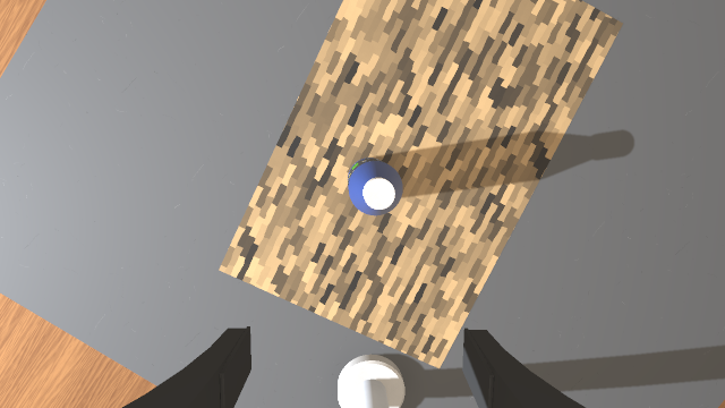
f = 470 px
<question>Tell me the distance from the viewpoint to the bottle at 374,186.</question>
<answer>Approx. 44.0 centimetres</answer>
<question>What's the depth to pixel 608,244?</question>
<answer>Approx. 62.1 centimetres</answer>
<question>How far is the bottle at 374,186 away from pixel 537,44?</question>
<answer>Approx. 31.0 centimetres</answer>
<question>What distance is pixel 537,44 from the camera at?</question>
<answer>Approx. 58.1 centimetres</answer>
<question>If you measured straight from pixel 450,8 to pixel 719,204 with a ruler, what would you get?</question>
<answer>Approx. 44.2 centimetres</answer>
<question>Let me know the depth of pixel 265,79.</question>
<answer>Approx. 57.3 centimetres</answer>
